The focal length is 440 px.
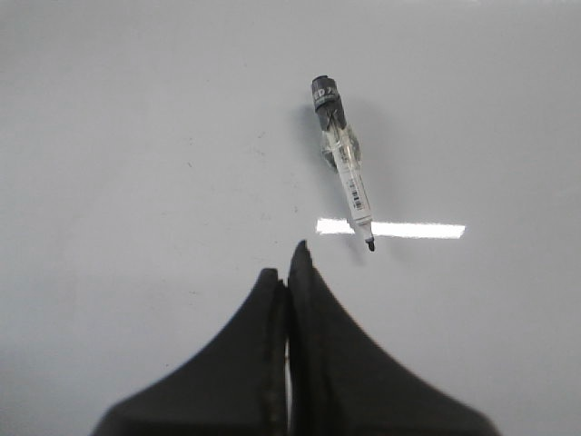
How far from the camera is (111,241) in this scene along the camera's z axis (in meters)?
0.349

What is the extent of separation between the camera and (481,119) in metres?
0.364

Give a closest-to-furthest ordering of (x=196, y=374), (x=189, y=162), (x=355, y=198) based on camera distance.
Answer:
(x=196, y=374), (x=355, y=198), (x=189, y=162)

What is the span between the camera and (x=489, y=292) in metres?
0.348

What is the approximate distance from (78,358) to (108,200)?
0.121 meters

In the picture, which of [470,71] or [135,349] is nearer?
[135,349]

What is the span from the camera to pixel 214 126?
1.184 feet

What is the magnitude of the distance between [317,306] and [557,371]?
1.095 feet

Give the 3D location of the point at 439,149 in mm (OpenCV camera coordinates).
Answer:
(120, -39, 361)

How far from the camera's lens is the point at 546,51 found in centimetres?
37.1

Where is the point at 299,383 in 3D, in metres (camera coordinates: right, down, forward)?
(0.002, 0.038, 0.092)

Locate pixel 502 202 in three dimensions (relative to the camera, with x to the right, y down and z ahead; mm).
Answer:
(168, 3, 357)

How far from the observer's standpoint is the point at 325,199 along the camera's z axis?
35.6 cm

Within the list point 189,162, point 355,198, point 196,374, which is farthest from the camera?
point 189,162

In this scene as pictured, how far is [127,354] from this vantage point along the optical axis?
34.0 centimetres

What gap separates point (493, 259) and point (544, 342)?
0.239 feet

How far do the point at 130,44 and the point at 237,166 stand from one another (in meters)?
0.134

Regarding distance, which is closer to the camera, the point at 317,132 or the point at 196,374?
the point at 196,374

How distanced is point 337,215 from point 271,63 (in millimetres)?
136

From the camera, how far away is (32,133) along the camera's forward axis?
1.171 feet

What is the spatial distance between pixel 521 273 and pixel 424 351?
0.097 meters

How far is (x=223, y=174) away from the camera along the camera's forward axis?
0.357 m
